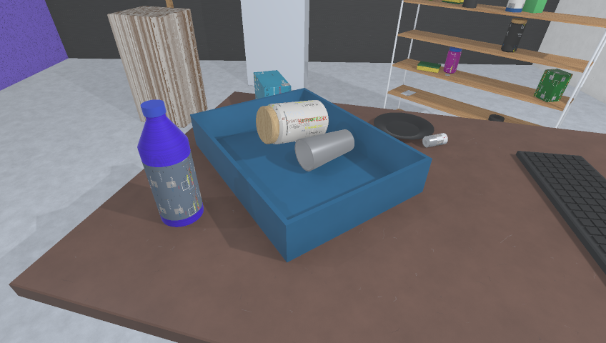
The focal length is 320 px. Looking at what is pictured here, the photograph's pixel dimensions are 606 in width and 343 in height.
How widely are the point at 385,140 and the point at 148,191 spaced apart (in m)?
0.462

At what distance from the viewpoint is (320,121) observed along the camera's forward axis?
63.4 centimetres

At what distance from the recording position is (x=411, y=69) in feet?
5.707

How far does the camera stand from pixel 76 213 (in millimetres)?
1496

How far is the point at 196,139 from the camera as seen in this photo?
0.710 metres

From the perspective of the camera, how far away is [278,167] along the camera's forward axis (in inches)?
25.75

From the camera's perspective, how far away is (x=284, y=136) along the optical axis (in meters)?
0.602

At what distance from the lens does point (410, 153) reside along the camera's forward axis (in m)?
0.585

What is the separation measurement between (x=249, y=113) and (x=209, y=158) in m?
0.164

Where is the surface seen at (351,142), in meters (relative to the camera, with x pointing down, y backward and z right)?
(-0.060, -0.658, 0.102)

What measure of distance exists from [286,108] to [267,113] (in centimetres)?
3.9

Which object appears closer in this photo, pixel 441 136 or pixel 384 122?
pixel 441 136

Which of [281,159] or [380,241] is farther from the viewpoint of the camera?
[281,159]

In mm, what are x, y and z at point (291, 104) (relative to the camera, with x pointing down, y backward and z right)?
(-130, -616, -22)

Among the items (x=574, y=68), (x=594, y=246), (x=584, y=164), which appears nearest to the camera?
(x=594, y=246)

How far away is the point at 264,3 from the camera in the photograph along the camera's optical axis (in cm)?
245.5

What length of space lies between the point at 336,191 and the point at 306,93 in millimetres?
325
